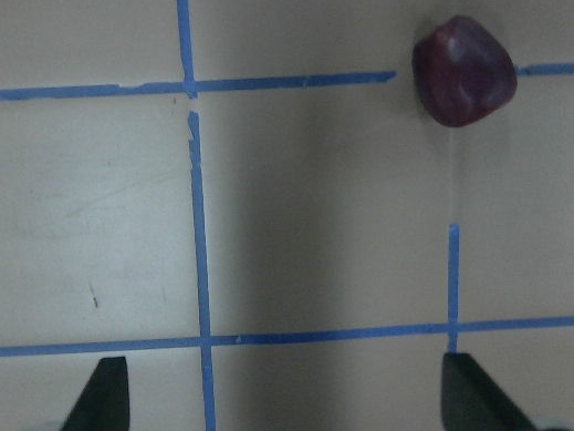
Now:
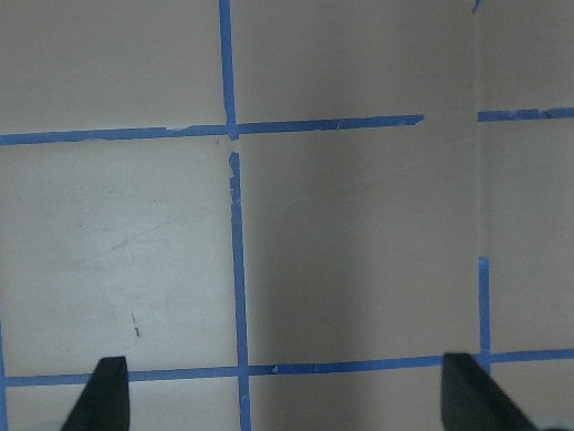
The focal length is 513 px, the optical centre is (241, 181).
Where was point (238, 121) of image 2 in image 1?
[196, 78]
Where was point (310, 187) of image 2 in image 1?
[274, 150]
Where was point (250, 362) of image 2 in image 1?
[213, 333]
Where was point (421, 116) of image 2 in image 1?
[393, 73]
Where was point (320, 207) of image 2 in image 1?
[285, 171]
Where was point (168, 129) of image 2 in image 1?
[121, 86]
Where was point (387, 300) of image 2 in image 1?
[355, 267]
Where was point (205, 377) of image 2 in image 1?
[166, 346]
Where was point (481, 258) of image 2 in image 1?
[452, 225]
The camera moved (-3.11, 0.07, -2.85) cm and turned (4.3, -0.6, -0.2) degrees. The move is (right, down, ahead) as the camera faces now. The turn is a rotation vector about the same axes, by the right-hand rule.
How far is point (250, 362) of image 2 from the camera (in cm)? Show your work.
In image 1: (213, 333)
Lens distortion: small
Corrected for the turn = (213, 333) rotated by (-4.3, 0.6, 0.2) degrees = (217, 376)
Parallax in x = 217 - 250 = -33 px
Pixels from centre = 217 - 241 = -24 px
Depth = (focal length × move right - pixels from centre × move ahead) / parallax = (513 × (-3.11) - (-24) × (-2.85)) / (-33) = (-1595.43 - 68.4) / (-33) = -1663.83 / (-33) = 50.4 cm
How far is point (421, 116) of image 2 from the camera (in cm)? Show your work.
In image 1: (393, 73)
Lens distortion: small
Corrected for the turn = (393, 73) rotated by (-4.3, 0.6, 0.2) degrees = (397, 113)
Parallax in x = 397 - 421 = -24 px
Pixels from centre = 397 - 241 = 156 px
Depth = (focal length × move right - pixels from centre × move ahead) / parallax = (513 × (-3.11) - 156 × (-2.85)) / (-24) = (-1595.43 - (-444.6)) / (-24) = -1150.83 / (-24) = 48.0 cm
